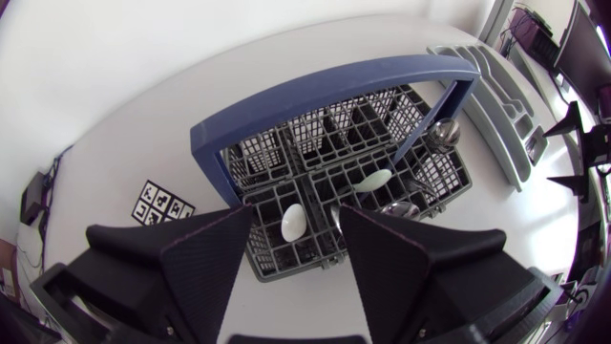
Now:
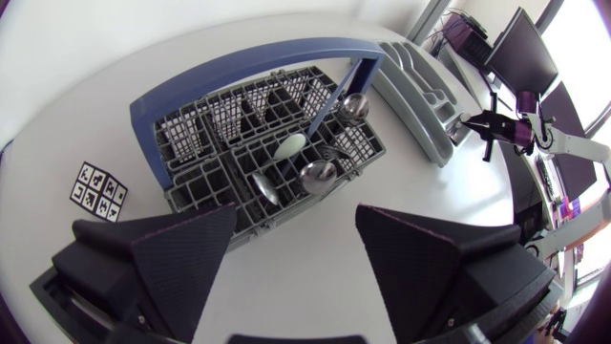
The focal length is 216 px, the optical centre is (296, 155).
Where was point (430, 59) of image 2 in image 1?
[506, 65]
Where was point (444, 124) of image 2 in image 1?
[523, 141]
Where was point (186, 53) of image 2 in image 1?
[255, 64]
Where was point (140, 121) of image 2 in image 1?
moved
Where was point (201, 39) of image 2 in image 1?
[270, 48]
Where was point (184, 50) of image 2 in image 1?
[253, 60]
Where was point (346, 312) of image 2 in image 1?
out of view
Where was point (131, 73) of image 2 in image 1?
[197, 84]
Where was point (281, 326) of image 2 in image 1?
out of view
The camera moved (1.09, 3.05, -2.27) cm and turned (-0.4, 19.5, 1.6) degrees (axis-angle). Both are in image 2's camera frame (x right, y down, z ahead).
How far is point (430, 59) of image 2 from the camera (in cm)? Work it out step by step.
Match in image 1: (506, 65)
Lens distortion: too large to triangulate
Depth by eye: about 68.9 cm
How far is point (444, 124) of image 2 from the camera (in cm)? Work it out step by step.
Match in image 1: (523, 141)
Lens distortion: too large to triangulate
Depth by eye: about 41.9 cm
